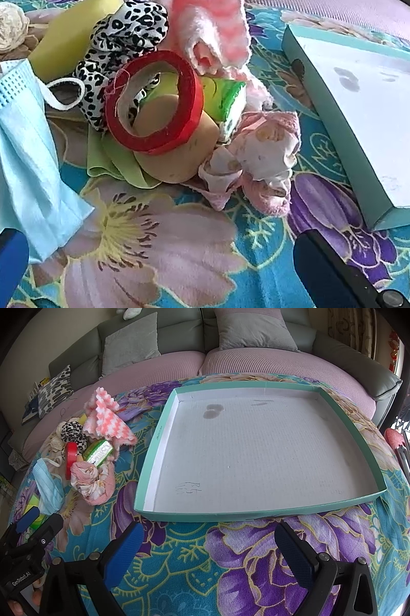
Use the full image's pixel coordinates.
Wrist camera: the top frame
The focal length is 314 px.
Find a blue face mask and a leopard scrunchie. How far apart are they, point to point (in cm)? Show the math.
Blue face mask: at (18, 148), depth: about 12.6 cm
Leopard scrunchie: at (120, 41), depth: about 19.1 cm
Difference in the image plane: about 7.6 cm
Depth difference = 19.1 - 12.6 = 6.5 cm
Straight-line distance = sqrt(difference in the image plane^2 + depth difference^2) = sqrt(7.6^2 + 6.5^2) = 10.0 cm
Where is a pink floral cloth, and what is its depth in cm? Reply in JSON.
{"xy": [257, 159], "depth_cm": 14.7}
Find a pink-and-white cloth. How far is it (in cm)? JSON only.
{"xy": [211, 15], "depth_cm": 19.9}
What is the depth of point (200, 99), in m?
0.162
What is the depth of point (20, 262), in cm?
9.9
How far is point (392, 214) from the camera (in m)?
0.152
